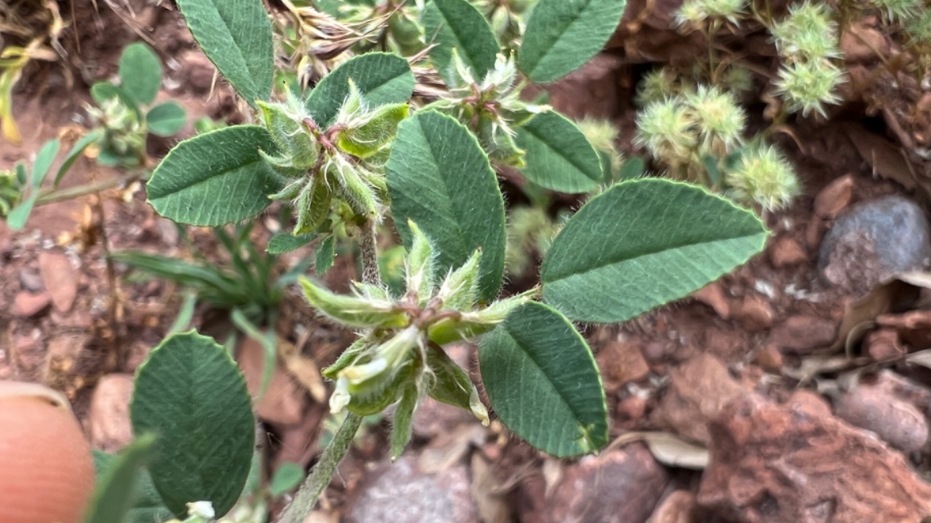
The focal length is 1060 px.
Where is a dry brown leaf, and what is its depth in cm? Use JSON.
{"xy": [896, 300], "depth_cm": 14.3}
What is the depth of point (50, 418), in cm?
8.5
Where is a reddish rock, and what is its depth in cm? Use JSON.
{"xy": [807, 477], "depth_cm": 12.6}
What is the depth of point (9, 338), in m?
0.15
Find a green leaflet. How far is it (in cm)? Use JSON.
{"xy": [645, 248], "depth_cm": 9.1}
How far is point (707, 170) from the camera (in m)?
0.14
